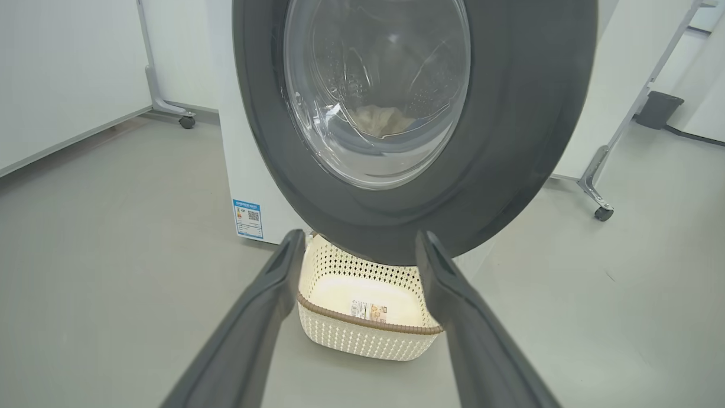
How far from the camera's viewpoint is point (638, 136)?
2288mm

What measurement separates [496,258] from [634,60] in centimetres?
84.4

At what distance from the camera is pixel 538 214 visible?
1053 mm

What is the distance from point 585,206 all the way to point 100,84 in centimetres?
189.9

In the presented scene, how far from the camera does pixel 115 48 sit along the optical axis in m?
0.99

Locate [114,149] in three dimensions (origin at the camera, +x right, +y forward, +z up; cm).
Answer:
(-93.4, 104.6, 20.6)

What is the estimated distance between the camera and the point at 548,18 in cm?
19.0

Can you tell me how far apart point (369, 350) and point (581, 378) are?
0.43 m

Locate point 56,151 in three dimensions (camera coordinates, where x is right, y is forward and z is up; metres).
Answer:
(-1.019, 0.900, 0.176)

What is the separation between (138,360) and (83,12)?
1.07 metres

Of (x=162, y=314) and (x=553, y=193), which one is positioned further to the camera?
(x=553, y=193)

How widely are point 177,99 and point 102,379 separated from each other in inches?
46.87

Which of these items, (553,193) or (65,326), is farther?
(553,193)

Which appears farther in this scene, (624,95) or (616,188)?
(616,188)

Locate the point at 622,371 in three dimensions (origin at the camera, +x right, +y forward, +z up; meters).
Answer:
(0.539, 0.583, -0.347)

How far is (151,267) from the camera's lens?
64.2 centimetres

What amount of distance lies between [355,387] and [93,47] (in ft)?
4.26

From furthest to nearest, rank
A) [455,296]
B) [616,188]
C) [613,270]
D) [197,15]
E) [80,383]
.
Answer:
[616,188]
[197,15]
[613,270]
[80,383]
[455,296]

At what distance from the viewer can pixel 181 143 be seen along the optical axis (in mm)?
1151

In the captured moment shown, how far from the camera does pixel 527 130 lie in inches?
8.66

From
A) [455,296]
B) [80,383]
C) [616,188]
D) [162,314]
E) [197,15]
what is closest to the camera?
[455,296]

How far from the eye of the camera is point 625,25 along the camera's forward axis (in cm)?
87.1

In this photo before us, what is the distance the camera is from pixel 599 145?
1103 millimetres
